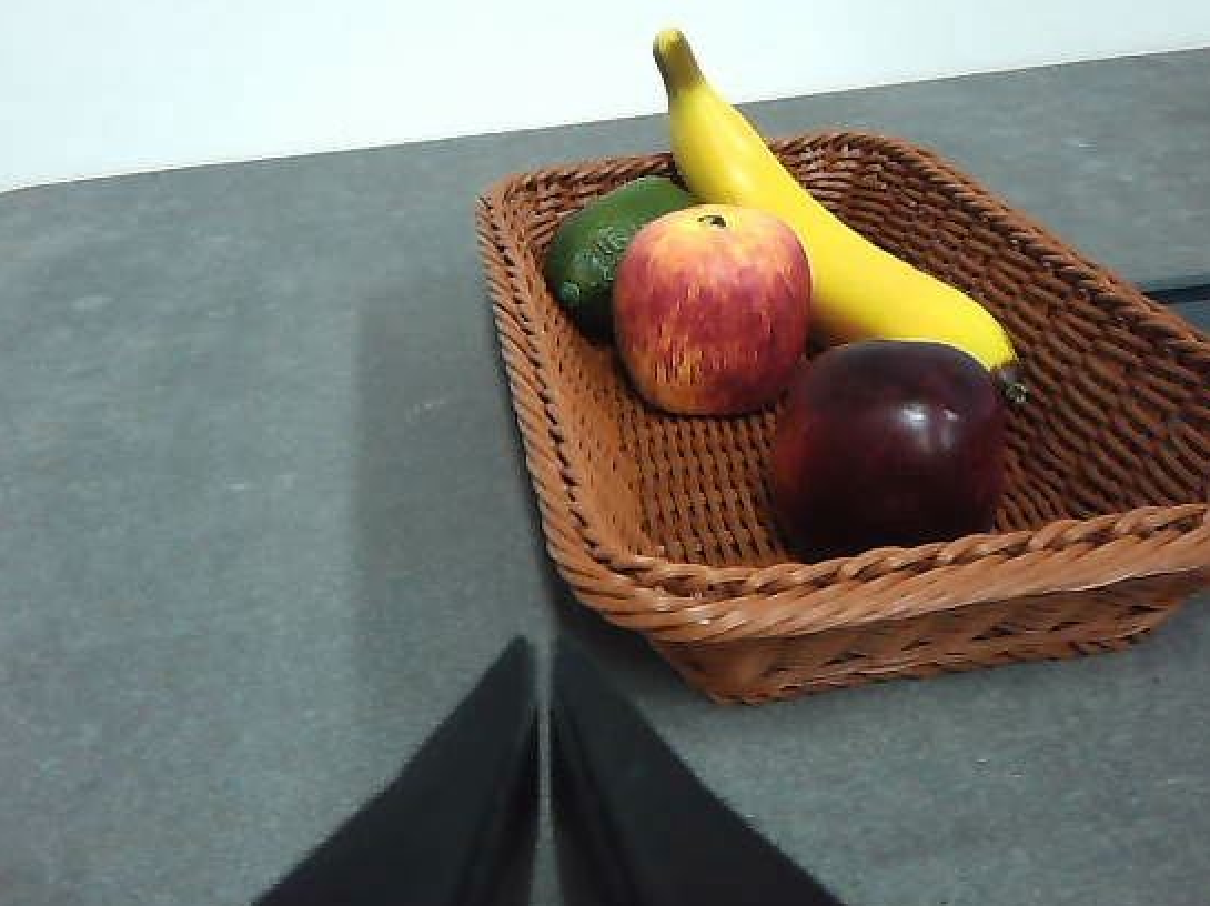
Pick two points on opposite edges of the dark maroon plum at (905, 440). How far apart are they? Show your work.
Physical size ≈ 6.1 cm
Opposite edges: (771, 458), (1004, 428)
Size in the image = √((1004 - 771)² + (458 - 428)²) = 235 px
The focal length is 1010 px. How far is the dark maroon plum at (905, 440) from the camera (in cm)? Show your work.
Depth = focal length · physical size / size in the image = 1010 · 6.1 / 235 = 26.2 cm
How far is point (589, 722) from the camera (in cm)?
9.7
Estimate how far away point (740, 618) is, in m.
0.210
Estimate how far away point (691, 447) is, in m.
0.349
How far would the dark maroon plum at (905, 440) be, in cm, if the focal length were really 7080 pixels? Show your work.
Depth = focal length · physical size / size in the image = 7080 · 6.1 / 235 = 183.8 cm
